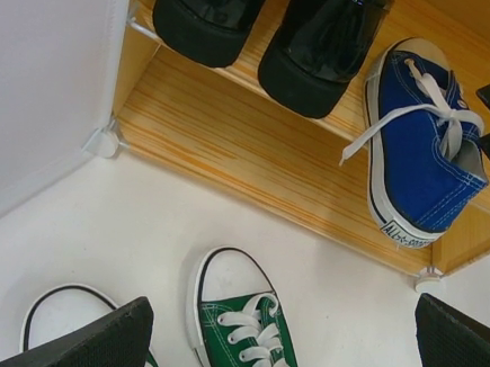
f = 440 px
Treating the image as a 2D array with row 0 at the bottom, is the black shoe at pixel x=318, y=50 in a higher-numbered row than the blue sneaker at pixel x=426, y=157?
Yes.
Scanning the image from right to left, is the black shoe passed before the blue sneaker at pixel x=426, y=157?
No.
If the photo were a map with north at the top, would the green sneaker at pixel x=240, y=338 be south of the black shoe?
Yes.
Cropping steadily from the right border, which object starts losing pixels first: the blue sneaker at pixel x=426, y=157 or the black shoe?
The blue sneaker.
